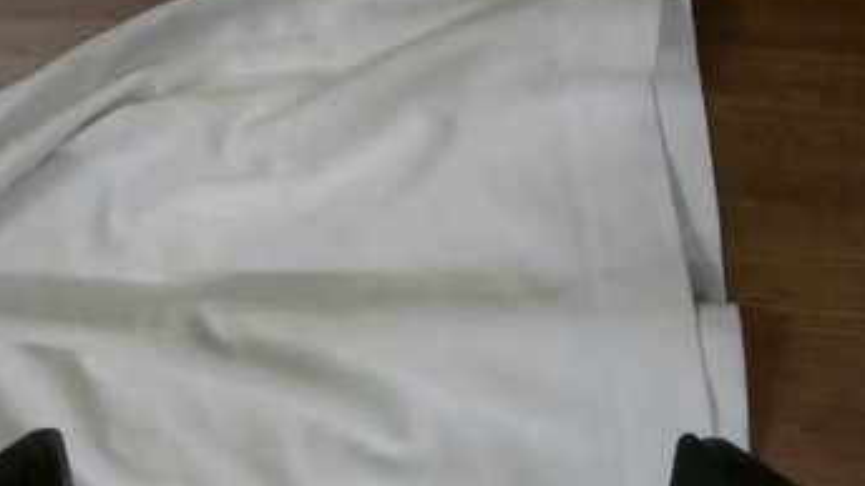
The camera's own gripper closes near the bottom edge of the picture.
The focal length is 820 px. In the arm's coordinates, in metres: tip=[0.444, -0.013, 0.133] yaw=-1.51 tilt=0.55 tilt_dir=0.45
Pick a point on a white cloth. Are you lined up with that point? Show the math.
White cloth: at (282, 253)
Spot straight below the gripper: (503, 335)
Gap right in the image ≈ -0.068 m
Gap up in the image ≈ 0.022 m
Image right, in the arm's axes = (cos(yaw), sin(yaw)) = (cos(-1.51), sin(-1.51)) = (0.061, -0.998)
Image up, in the arm's axes = (-sin(yaw), cos(yaw)) = (0.998, 0.061)
Move = gap right × image right + gap up × image up = -0.068 × (0.061, -0.998) + 0.022 × (0.998, 0.061) = (0.018, 0.069) m
Target = tip + move = (0.444, -0.013) + (0.018, 0.069) = (0.462, 0.056) m
Length of the move = √(0.018² + 0.069²) = 0.071 m
Lined up (within 0.02 m)? 0.071 ≥ 0.02, so no
